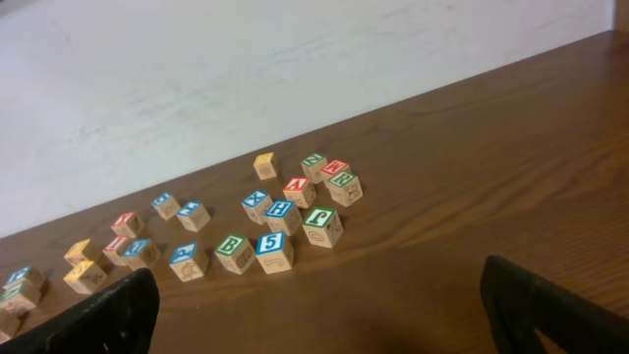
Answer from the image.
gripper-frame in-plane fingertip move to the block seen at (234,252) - left by 0.085 meters; down by 0.147 meters
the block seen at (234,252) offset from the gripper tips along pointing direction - 0.207 meters
